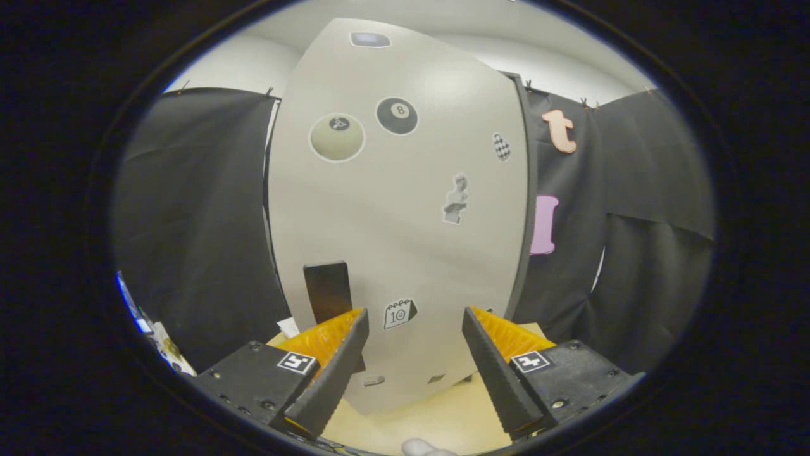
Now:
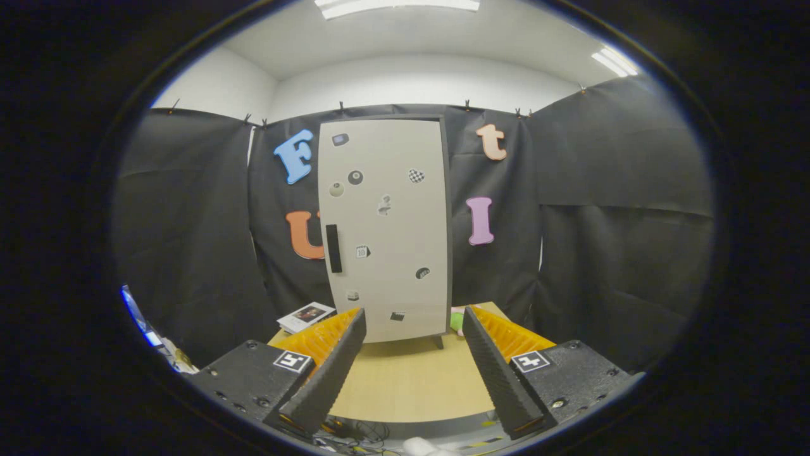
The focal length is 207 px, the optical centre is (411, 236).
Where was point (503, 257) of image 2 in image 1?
[557, 270]
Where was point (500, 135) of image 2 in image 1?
[568, 124]
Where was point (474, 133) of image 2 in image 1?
[539, 118]
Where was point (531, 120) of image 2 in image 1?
[598, 113]
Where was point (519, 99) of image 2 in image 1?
[580, 90]
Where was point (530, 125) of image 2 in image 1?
[598, 118]
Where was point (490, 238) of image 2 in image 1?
[550, 248]
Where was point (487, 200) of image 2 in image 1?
[554, 200]
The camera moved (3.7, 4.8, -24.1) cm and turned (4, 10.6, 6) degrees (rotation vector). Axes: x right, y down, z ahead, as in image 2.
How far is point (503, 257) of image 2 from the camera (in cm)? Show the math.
Same point in image 1: (557, 270)
Lens distortion: too large to triangulate
Depth: about 121.7 cm
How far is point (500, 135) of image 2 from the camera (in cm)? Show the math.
Same point in image 1: (568, 124)
Lens distortion: too large to triangulate
Depth: about 111.2 cm
